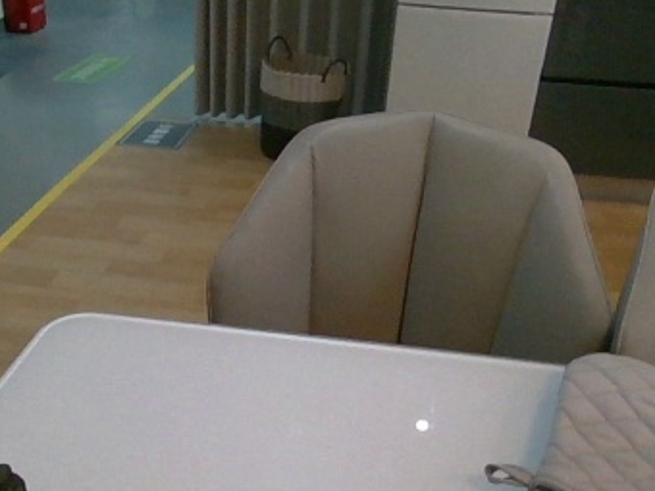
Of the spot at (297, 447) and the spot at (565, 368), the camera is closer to the spot at (297, 447).
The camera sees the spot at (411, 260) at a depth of 88.8 cm.
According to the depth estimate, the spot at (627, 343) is 83.3 cm from the camera.
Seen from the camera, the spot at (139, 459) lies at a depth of 61.3 cm.
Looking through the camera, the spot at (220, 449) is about 63.5 cm away.
